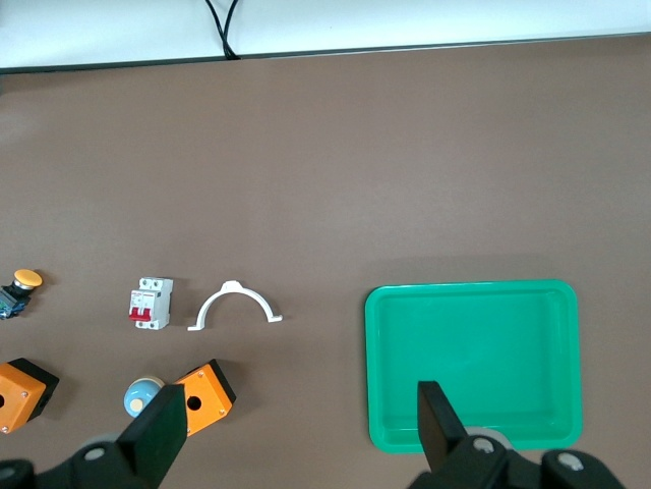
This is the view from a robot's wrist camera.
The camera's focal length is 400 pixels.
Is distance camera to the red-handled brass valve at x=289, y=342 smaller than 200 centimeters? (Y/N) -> This photo doesn't show any red-handled brass valve.
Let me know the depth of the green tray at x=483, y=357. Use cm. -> In camera coordinates, the green tray at x=483, y=357 has a depth of 64.0 centimeters.
